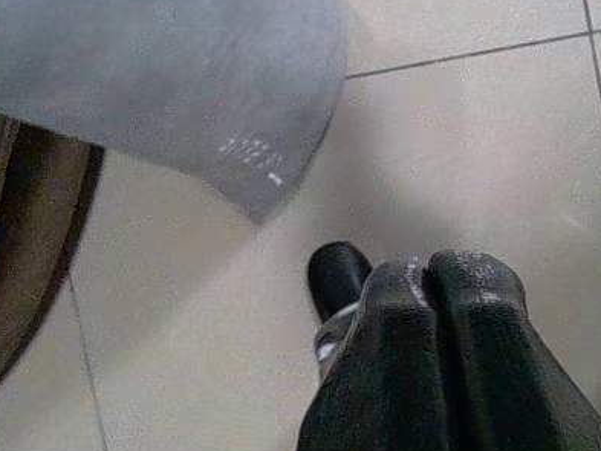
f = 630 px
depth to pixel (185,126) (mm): 433
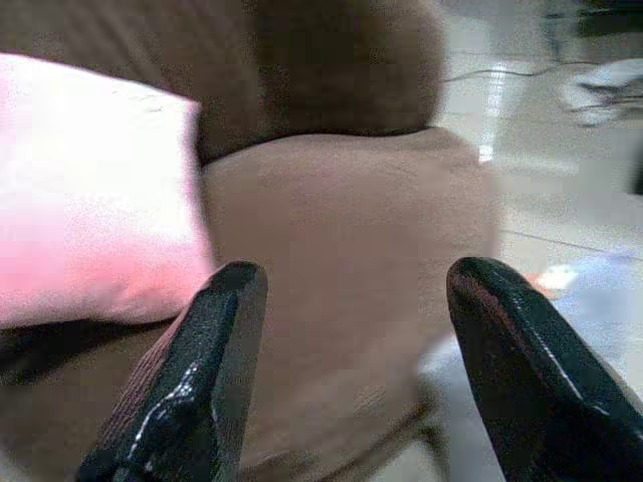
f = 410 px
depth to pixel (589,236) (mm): 943
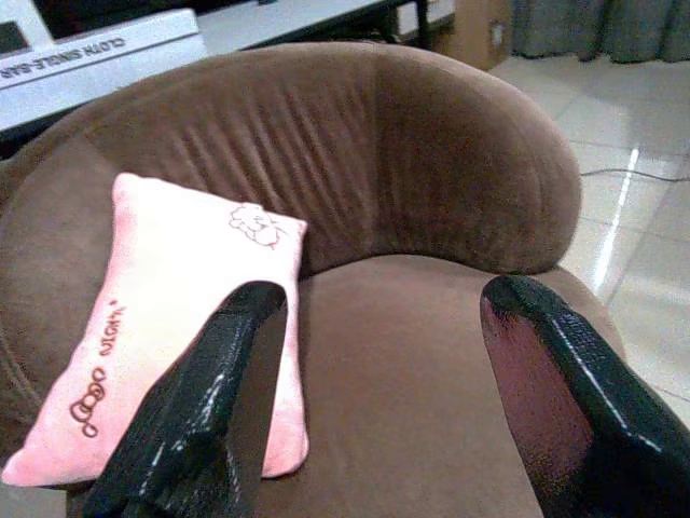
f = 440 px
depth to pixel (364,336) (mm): 631
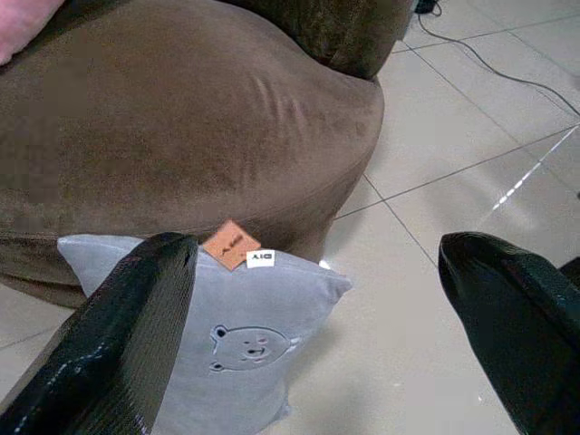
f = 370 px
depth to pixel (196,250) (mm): 105
